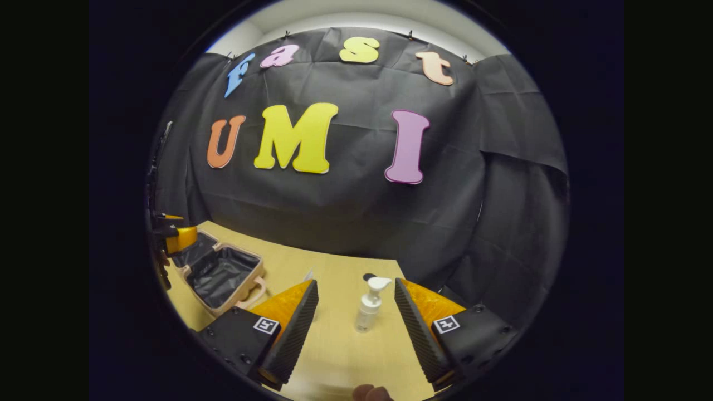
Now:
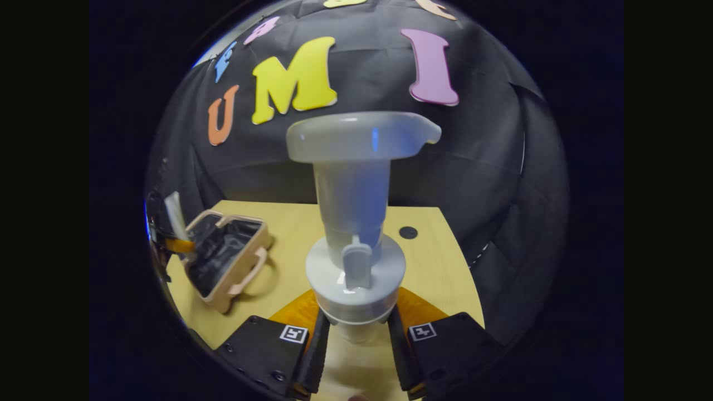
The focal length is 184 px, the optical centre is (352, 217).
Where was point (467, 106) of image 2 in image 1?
[430, 181]
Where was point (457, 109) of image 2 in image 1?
[421, 185]
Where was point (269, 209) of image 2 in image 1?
[258, 244]
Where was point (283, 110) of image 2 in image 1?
[283, 165]
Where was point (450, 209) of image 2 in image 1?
[405, 262]
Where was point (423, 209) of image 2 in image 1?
[383, 261]
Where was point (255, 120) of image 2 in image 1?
[256, 163]
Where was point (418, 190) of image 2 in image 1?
[381, 246]
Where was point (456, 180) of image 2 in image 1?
[413, 239]
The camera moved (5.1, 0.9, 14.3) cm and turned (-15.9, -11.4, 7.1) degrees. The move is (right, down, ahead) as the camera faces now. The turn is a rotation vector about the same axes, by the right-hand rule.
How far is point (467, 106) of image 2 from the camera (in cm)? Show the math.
Match in image 1: (430, 181)
Lens distortion: too large to triangulate
Estimated depth ≈ 41.1 cm
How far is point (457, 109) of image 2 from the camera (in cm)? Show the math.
Match in image 1: (421, 185)
Lens distortion: too large to triangulate
Estimated depth ≈ 42.7 cm
